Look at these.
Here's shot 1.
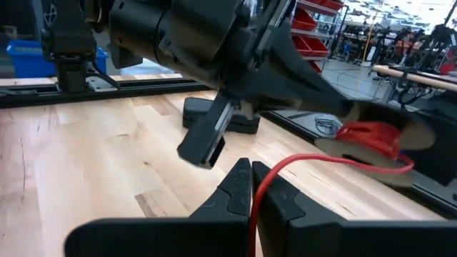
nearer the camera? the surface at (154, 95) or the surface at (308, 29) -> The surface at (154, 95).
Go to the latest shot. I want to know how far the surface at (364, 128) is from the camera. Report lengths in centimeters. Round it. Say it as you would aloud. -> Sixteen centimetres.
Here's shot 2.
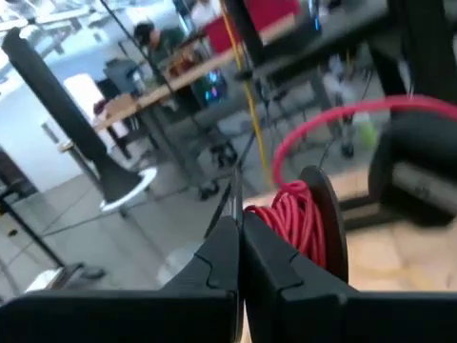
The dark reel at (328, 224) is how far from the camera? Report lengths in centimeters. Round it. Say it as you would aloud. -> Twelve centimetres.
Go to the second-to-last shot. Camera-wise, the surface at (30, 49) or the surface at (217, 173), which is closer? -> The surface at (217, 173).
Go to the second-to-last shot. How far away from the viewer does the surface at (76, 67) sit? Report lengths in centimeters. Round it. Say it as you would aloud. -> Forty-seven centimetres.
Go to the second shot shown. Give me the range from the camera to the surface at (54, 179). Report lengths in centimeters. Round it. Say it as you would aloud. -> Four hundred thirty-nine centimetres.
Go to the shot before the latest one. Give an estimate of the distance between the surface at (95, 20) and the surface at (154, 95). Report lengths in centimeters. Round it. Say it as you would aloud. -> Thirty-eight centimetres.
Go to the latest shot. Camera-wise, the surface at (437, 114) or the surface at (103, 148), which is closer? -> The surface at (437, 114).
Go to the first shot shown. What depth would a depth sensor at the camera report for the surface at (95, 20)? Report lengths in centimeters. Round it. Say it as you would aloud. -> Twenty-two centimetres.
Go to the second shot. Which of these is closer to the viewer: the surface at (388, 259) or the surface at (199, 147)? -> The surface at (388, 259).
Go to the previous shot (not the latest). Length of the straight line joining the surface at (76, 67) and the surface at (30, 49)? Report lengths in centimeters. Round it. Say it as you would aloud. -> One hundred fifty-eight centimetres.
